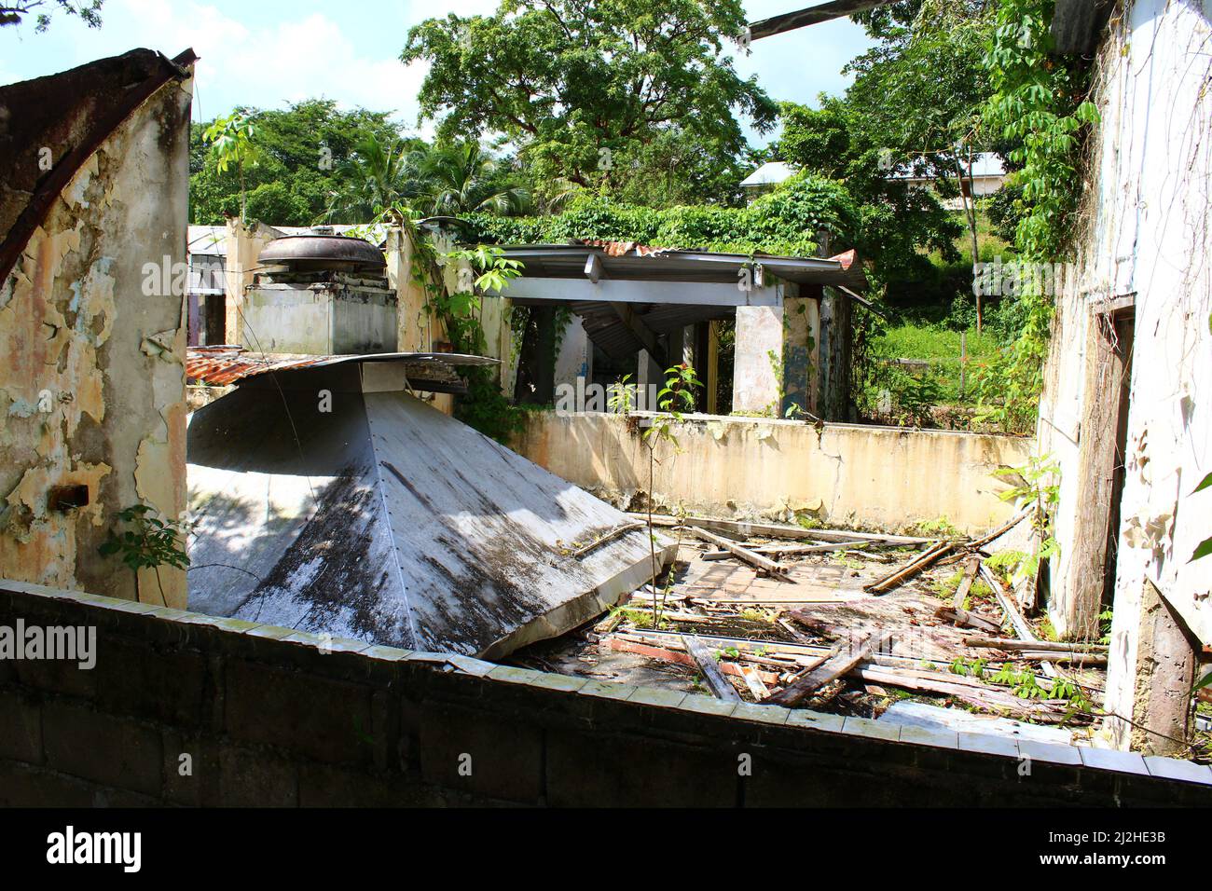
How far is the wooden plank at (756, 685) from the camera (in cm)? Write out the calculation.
Opposite edges: (740, 665), (761, 701)
Actual size ≈ 30.6 cm
Apparent size = √((761 - 740)² + (701 - 665)²) = 42 px
Focal length ≈ 880 px
Distance from the camera = focal length × actual size / apparent size = 880 × 30.6 / 42 = 641.1 cm
